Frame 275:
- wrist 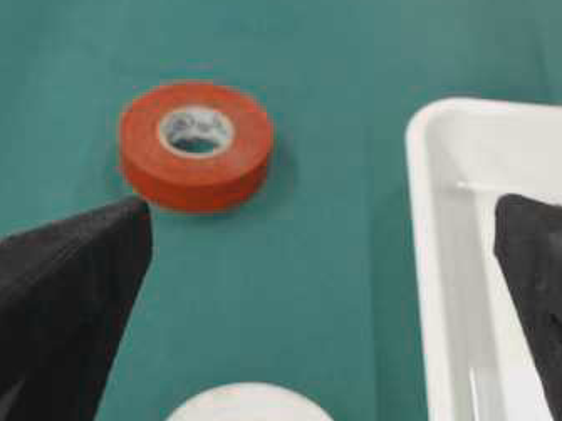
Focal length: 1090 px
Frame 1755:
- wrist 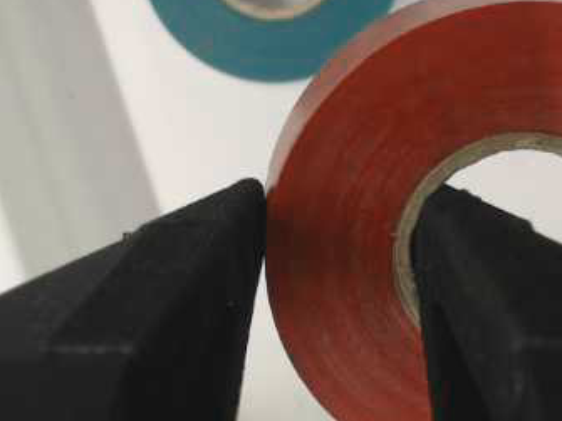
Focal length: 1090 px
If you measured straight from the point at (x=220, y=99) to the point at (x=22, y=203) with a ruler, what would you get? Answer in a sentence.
From the point at (x=220, y=99) to the point at (x=22, y=203) it is 65 mm.
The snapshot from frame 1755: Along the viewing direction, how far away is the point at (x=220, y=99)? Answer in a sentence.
Along the camera's viewing axis, the point at (x=220, y=99) is 311 mm out.
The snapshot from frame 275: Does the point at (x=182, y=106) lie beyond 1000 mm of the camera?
Nope.
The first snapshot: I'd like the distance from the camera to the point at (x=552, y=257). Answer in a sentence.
Measured from the camera, the point at (x=552, y=257) is 129 mm away.
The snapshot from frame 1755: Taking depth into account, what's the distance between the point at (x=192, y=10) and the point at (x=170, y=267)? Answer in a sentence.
The distance from the point at (x=192, y=10) to the point at (x=170, y=267) is 186 mm.
